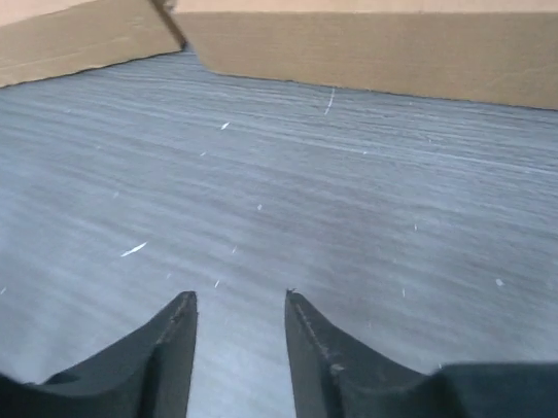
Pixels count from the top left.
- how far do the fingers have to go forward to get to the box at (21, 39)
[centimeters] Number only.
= 30.6
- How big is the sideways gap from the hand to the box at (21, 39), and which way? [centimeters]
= left 20.5
